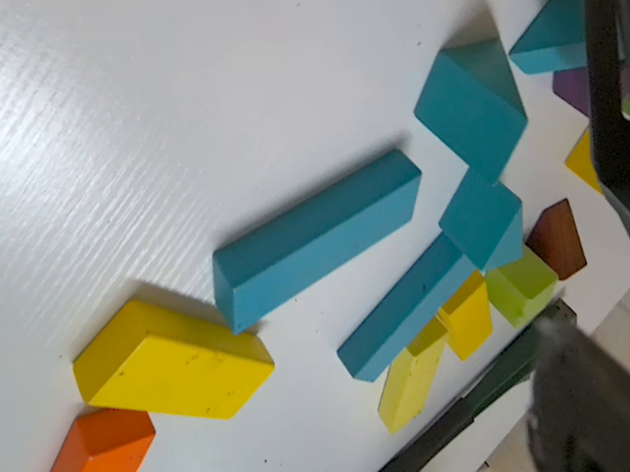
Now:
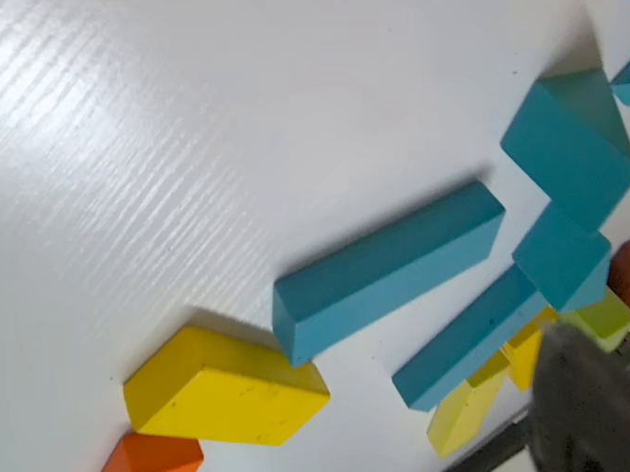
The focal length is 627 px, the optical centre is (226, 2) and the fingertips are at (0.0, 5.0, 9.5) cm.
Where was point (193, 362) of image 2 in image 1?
[137, 330]
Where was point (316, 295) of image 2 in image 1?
[253, 263]
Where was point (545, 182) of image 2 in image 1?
[461, 149]
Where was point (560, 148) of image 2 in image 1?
[470, 115]
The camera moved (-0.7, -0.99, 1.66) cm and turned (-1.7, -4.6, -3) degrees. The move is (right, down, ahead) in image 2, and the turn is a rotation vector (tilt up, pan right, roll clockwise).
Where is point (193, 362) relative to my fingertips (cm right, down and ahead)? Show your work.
Same point in image 1: (137, 330)
Lens distortion: small
Corrected for the turn = (137, 330) rotated by (1.7, 4.6, 3) degrees = (173, 300)
Parallax in y = 300 - 362 = -62 px
Pixels from centre = 300 - 2 = 298 px
Depth = (focal length · move down - pixels from centre · move ahead) / parallax = (627 · (-0.99) - 298 · 1.66) / (-62) = (-620.73 - 494.68) / (-62) = -1115.41 / (-62) = 18.0 cm
Right of the camera ≈ -1.0 cm
Down from the camera ≈ 9.6 cm
Offset = (right, down, depth) - fingertips = (-1.0, 9.6, 18.0) - (0.0, 5.0, 9.5) = (-1.0, 4.6, 8.5) cm
Between the fingers? no
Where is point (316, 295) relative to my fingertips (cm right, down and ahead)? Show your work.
Same point in image 1: (253, 263)
Lens distortion: small
Corrected for the turn = (253, 263) rotated by (1.7, 4.6, 3) degrees = (290, 245)
Parallax in y = 245 - 295 = -50 px
Pixels from centre = 245 - 2 = 243 px
Depth = (focal length · move down - pixels from centre · move ahead) / parallax = (627 · (-0.99) - 243 · 1.66) / (-50) = (-620.73 - 403.38) / (-50) = -1024.11 / (-50) = 20.5 cm
Right of the camera ≈ 2.9 cm
Down from the camera ≈ 8.9 cm
Offset = (right, down, depth) - fingertips = (2.9, 8.9, 20.5) - (0.0, 5.0, 9.5) = (2.9, 3.9, 11.0) cm
Between the fingers? no
